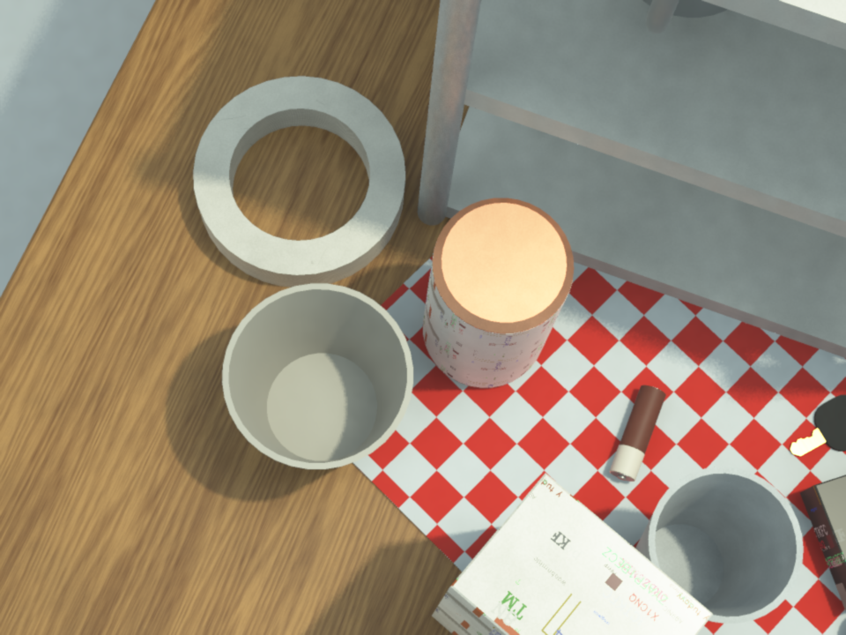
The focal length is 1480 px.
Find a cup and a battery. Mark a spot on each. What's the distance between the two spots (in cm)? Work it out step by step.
Cup: at (317, 376), depth ≈ 78.7 cm
Battery: at (637, 433), depth ≈ 77.6 cm
Difference in the image plane ≈ 17.1 cm
Depth difference = 78.7 - 77.6 = 1.1 cm
Distance = √(difference in the image plane² + depth difference²) = √(17.1² + 1.1²) = 17.1 cm
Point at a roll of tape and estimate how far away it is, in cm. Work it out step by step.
Position in the image: (272, 115)
Edge pixels: (195, 190), (405, 171)
Span in the image = √((405 - 195)² + (190 - 171)²) = 211 px
Physical span ≈ 11.3 cm
Depth = focal length · physical span / span in the image = 1480 · 11.3 / 211 = 79.3 cm
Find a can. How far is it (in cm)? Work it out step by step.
Position in the image: (495, 290)
Edge pixels: (429, 283), (563, 303)
Span in the image = √((563 - 429)² + (303 - 283)²) = 135 px
Physical span ≈ 6.3 cm
Depth = focal length · physical span / span in the image = 1480 · 6.3 / 135 = 69.1 cm
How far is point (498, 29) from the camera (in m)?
0.663
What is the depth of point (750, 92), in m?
0.660
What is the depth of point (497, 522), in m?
0.774
